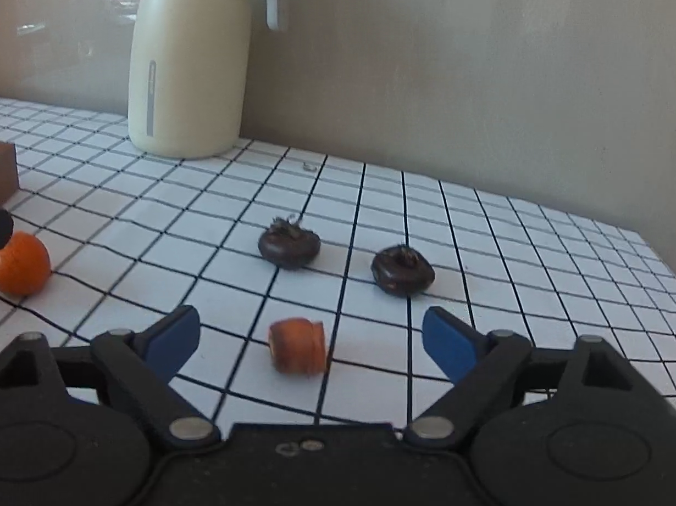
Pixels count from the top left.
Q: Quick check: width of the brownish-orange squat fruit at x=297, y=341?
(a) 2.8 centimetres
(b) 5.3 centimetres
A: a
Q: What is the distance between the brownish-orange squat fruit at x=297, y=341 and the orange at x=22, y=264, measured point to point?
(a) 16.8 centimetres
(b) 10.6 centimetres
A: a
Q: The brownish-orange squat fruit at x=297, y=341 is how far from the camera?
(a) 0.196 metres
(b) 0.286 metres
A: a
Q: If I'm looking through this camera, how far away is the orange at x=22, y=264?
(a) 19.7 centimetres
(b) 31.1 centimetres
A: a
